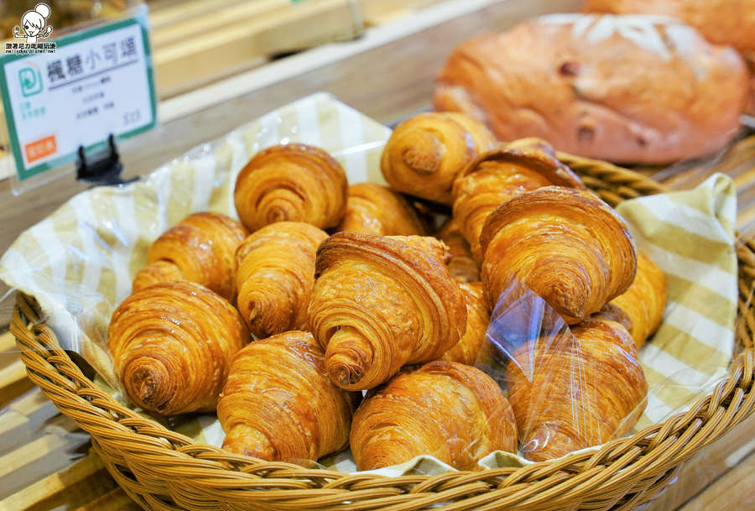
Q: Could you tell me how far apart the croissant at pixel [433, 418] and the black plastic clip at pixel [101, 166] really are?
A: about 29.3 cm
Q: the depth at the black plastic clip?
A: about 64.8 cm
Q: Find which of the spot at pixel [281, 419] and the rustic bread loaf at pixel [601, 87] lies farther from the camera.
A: the rustic bread loaf at pixel [601, 87]
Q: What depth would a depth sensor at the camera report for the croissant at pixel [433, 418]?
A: about 47.0 cm
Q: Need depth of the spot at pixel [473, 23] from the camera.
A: about 89.7 cm
